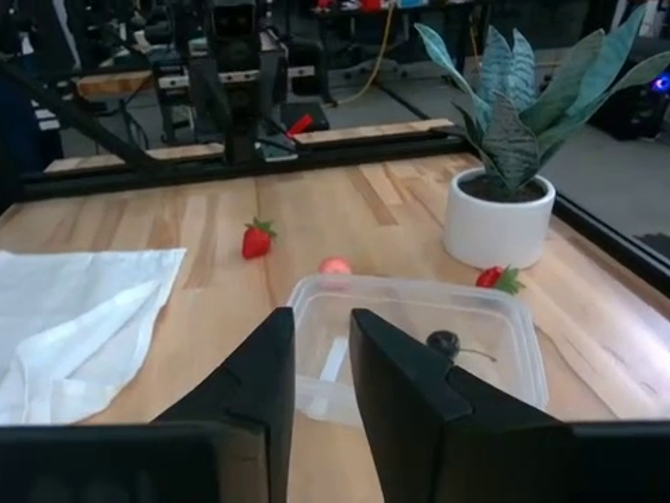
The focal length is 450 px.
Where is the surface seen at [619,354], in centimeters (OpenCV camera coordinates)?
(22.1, 8.0, 37.7)

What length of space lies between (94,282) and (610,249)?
54.1 cm

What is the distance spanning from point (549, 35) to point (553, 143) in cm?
485.9

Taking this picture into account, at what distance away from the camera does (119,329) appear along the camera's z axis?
0.392m

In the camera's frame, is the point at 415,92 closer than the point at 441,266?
No

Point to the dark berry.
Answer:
[443, 343]

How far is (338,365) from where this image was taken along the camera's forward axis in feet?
1.202

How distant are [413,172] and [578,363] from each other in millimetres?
398

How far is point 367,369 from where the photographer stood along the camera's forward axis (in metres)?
0.093

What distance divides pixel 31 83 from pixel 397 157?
0.543m

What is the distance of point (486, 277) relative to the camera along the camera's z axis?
424 millimetres

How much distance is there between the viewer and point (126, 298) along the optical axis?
418 mm

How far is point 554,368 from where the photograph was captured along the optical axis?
1.193 feet

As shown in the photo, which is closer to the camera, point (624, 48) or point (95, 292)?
point (624, 48)

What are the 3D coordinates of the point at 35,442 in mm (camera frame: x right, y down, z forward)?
(-23, 14, 32)

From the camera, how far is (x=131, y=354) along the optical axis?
1.214 ft

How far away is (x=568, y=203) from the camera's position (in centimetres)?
56.3

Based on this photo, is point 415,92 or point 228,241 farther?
point 415,92
